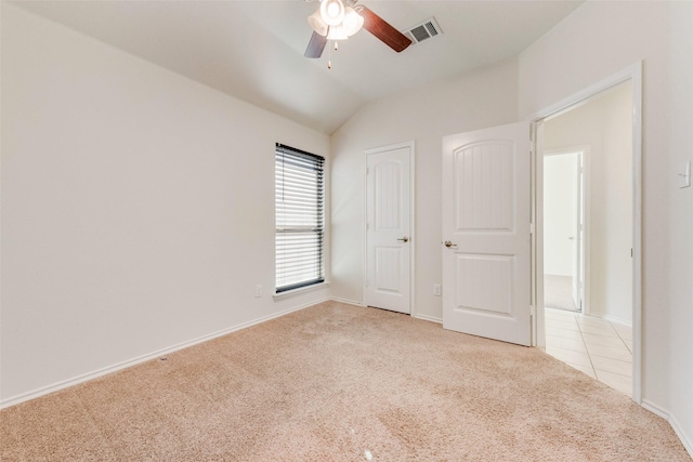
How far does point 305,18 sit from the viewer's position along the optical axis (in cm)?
229

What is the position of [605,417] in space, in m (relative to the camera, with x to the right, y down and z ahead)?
(1.47, 1.05, 1.56)

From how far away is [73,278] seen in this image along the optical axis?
1921 millimetres

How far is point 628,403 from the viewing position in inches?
66.2

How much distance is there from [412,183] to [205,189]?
227cm

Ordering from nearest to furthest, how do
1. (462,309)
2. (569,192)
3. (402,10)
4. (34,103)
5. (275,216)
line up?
(34,103), (402,10), (462,309), (275,216), (569,192)

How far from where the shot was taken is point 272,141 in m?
3.29

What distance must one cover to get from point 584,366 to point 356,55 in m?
3.39

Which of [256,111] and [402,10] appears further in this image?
[256,111]

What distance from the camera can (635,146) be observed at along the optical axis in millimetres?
1703

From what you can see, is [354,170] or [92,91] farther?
[354,170]

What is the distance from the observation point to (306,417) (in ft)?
5.15

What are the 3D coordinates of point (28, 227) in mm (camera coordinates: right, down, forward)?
(-2017, -21, 1756)

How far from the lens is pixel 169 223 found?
2412 millimetres

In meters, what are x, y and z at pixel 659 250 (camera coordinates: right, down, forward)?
(1.80, 0.11, 1.58)

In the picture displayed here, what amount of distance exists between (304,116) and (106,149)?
2.09 m

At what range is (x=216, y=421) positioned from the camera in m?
1.54

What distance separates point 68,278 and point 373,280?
9.61 ft

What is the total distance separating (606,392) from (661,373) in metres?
0.35

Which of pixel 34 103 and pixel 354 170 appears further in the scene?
pixel 354 170

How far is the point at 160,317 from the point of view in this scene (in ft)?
7.73

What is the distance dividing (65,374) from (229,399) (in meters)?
1.18

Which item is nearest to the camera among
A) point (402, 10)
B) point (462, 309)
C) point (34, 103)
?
point (34, 103)
